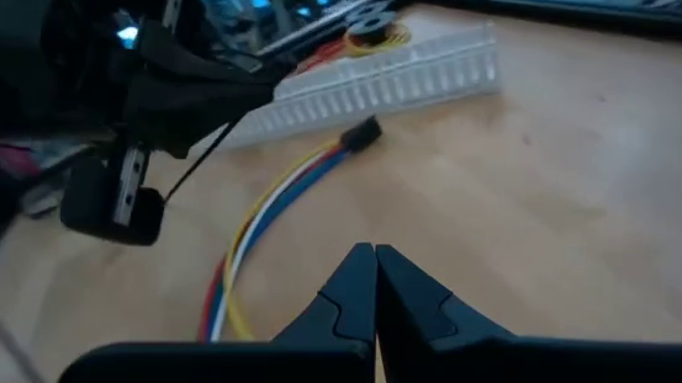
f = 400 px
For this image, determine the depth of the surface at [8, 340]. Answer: Close to 343 mm.
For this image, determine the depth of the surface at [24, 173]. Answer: Close to 569 mm.
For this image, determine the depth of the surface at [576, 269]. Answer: Close to 231 mm.
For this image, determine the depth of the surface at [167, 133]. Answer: Close to 221 mm.
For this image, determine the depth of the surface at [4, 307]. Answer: Close to 386 mm.
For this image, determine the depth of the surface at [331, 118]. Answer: Close to 433 mm.
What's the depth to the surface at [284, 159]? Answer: It's about 423 mm away.
